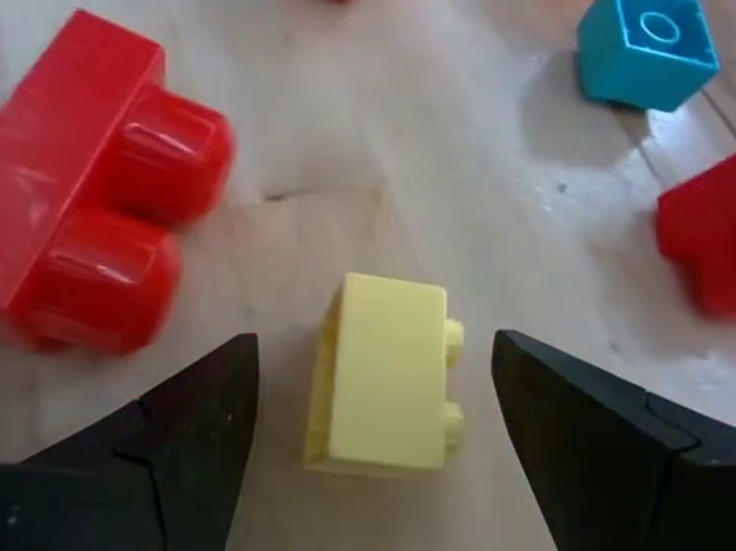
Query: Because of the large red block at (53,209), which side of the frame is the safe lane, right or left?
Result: Right
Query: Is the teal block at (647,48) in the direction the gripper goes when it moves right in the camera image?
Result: Yes
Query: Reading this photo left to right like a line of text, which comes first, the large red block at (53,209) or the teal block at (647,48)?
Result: The large red block
